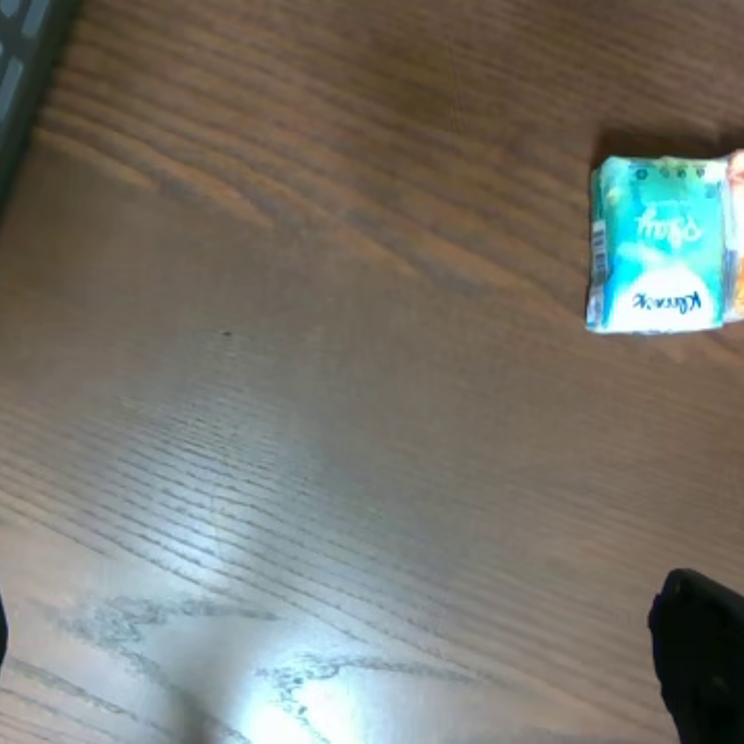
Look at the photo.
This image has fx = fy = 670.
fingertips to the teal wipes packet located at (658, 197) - 258 millimeters.
